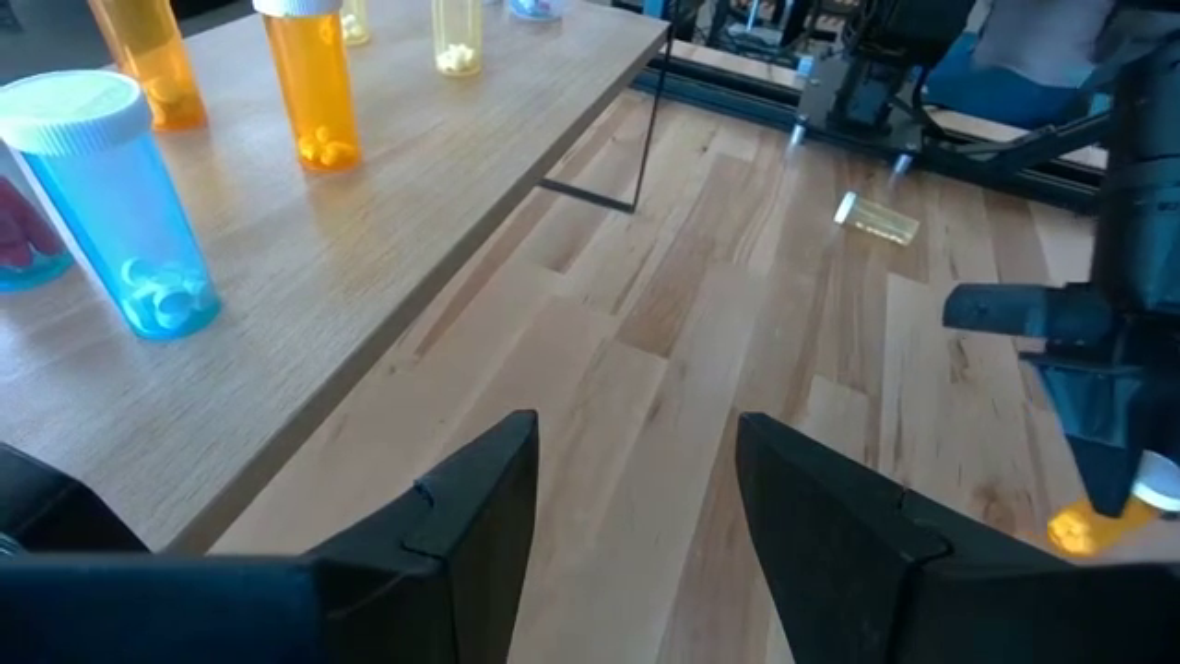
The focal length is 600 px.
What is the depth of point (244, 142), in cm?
23.5
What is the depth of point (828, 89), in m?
0.650
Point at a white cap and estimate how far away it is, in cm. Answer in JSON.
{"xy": [70, 111], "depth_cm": 12.3}
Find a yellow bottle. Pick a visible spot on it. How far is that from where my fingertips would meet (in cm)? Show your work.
Where the fingertips would meet: at (649, 441), depth ≈ 11.0 cm
Yellow bottle: at (461, 35), depth ≈ 29.2 cm
Ahead = object depth − fingertip depth = 29.2 − 11.0 = 18.2 cm
Right of the fingertips ≈ -7.5 cm
Down from the fingertips ≈ -16.7 cm
Total distance = √(ahead² + right² + down²) = √(18.2² + (-7.5)² + (-16.7)²) = 25.8 cm
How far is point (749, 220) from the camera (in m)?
0.509
